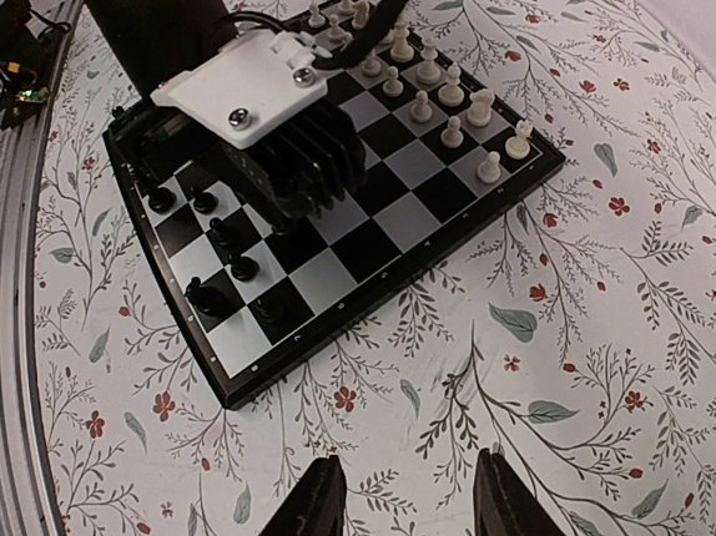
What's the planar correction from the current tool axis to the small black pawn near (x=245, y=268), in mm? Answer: 96 mm to the left; 26 mm down.
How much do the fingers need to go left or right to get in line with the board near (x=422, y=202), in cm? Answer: 1.3 cm to the right.
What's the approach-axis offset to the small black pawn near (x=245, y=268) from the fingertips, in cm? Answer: 16.1 cm.
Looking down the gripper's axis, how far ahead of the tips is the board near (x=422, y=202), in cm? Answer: 20.0 cm.
